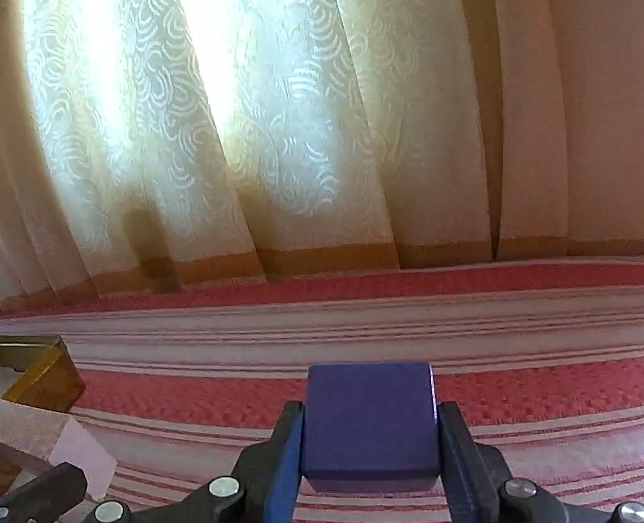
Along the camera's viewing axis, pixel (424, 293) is 36.7 cm out.
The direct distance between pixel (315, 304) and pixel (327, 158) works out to 14.5 cm.
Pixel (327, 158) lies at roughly 38.2 cm from the camera.
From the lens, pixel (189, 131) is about 38.2 cm away.
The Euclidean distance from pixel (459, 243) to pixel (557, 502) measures 36.9 cm.
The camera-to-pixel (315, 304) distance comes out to 38.3 cm.
